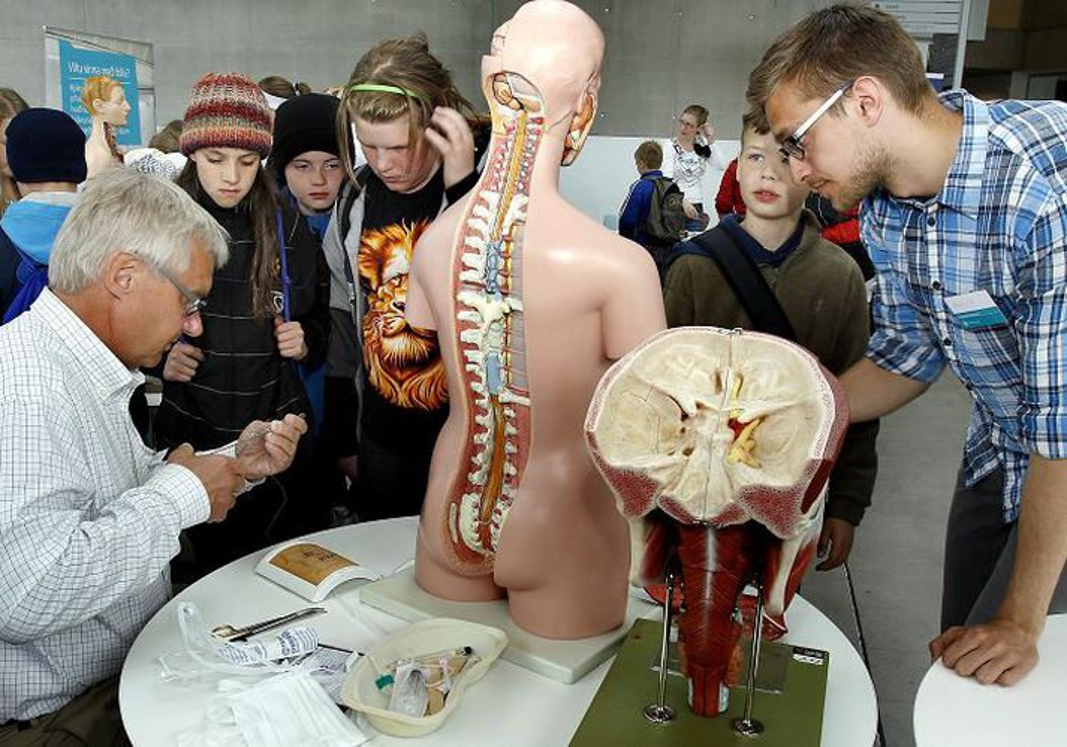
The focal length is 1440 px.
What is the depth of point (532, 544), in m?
1.815
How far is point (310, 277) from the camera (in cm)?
259.1
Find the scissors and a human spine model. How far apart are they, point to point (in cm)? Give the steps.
Scissors: pixel (264, 624), depth ≈ 187.6 cm
Human spine model: pixel (493, 334), depth ≈ 180.6 cm
Gap in the image plane ≈ 48.3 cm
Depth gap = 187.6 - 180.6 = 7.0 cm
Total distance = sqrt(gap in the image plane^2 + depth gap^2) = sqrt(48.3^2 + 7.0^2) = 48.8 cm
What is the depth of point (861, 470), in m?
2.317
